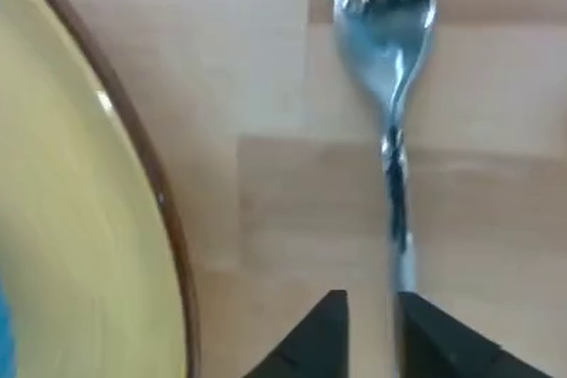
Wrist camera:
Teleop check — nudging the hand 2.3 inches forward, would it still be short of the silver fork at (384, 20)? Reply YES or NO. NO
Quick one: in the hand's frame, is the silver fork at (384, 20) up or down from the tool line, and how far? 2.6 inches up
